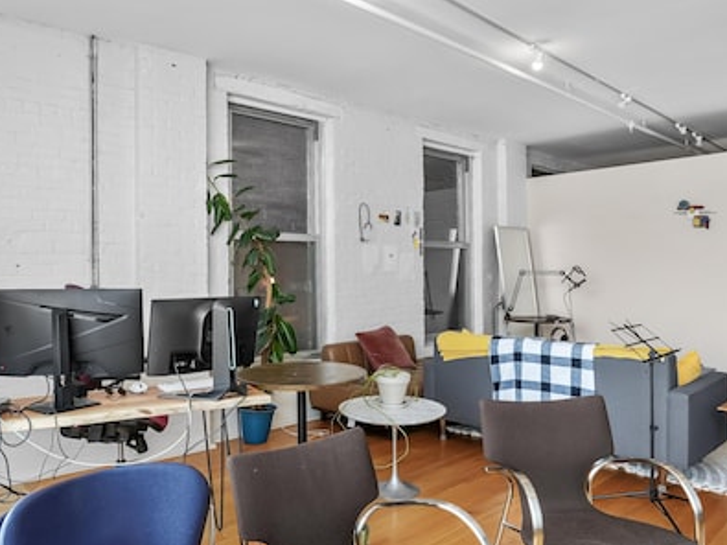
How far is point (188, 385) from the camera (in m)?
2.967
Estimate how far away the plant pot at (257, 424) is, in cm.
478.9
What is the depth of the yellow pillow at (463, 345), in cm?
441.0
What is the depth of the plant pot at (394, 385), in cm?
354.3
